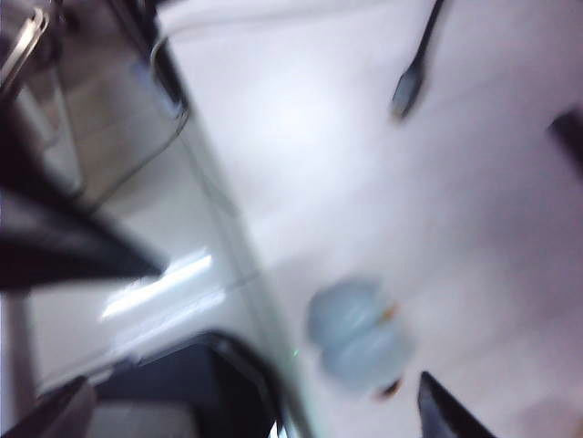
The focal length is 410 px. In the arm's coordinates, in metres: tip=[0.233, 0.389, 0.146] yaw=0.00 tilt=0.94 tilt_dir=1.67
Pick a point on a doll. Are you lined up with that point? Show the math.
Doll: at (360, 337)
Spot straight below the gripper: (312, 384)
Error right in the image ~ 0.024 m
Error up in the image ~ 0.015 m
Image right, in the arm's axes = (cos(yaw), sin(yaw)) = (cos(0.00), sin(0.00)) = (1.000, 0.000)
Image up, in the arm's axes = (-sin(yaw), cos(yaw)) = (0.000, 1.000)
Move = error right * image right + error up * image up = 0.024 * (1.000, 0.000) + 0.015 * (0.000, 1.000) = (0.024, 0.015) m
Target = tip + move = (0.233, 0.389) + (0.024, 0.015) = (0.257, 0.404) m
Distance to move = sqrt(0.024**2 + 0.015**2) = 0.028 m
Lined up (within 0.02 m)? 0.028 >= 0.02, so no
